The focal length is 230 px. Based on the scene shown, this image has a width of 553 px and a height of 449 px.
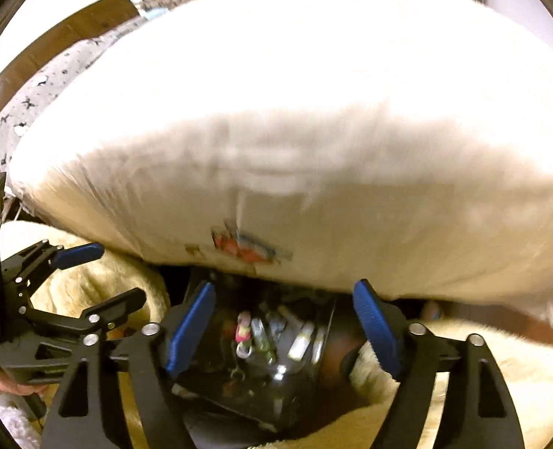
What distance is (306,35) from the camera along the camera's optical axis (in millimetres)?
60

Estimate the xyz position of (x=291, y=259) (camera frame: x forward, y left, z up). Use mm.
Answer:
(157, -10, -24)

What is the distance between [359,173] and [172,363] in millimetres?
93

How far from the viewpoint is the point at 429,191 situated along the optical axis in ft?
0.241

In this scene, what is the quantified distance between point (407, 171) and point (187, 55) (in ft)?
0.335

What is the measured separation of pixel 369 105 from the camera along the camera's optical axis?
62 mm

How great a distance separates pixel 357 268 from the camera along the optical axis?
14.8 cm

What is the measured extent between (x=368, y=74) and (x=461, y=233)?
8.6 cm

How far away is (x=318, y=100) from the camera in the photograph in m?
0.067

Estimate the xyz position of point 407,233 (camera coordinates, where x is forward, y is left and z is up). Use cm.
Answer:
(9.8, -6.4, -0.4)

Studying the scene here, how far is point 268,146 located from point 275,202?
0.094 feet

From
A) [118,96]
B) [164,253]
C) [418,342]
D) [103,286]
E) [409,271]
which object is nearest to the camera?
[418,342]

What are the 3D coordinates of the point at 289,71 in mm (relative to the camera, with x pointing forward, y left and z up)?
(65, -4, 53)

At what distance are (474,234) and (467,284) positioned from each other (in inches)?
3.47

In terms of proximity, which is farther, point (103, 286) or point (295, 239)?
point (103, 286)

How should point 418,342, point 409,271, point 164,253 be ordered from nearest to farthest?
point 418,342 < point 409,271 < point 164,253

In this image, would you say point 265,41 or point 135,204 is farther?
point 135,204

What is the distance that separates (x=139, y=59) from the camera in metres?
0.083

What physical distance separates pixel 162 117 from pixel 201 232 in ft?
0.281

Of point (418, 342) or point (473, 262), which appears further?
point (473, 262)

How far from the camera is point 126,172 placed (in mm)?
110

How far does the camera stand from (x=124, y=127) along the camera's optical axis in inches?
3.65

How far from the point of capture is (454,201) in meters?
0.072
